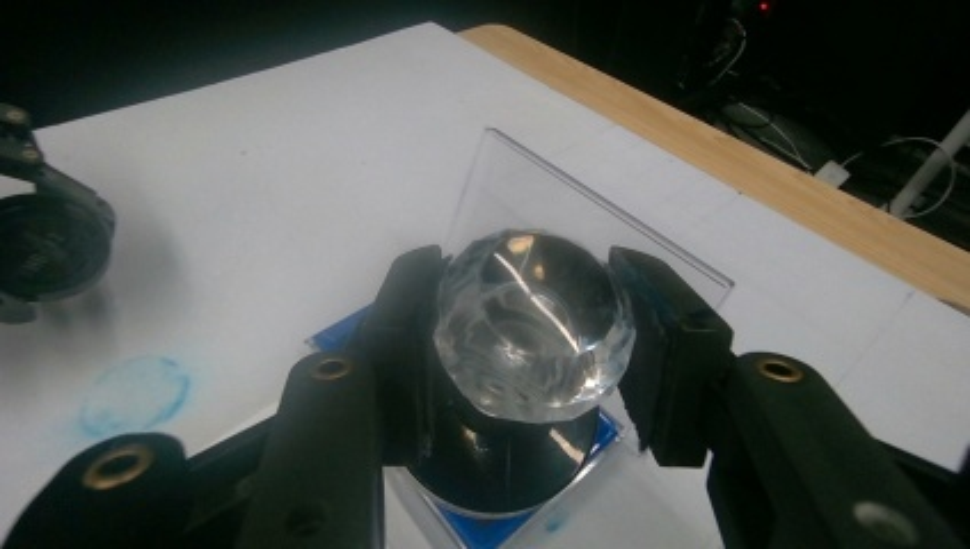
**Question:** the faceted crystal ball broader than 1.8 centimetres
Write 1 for yes and 0 for no.
**Answer:** 1

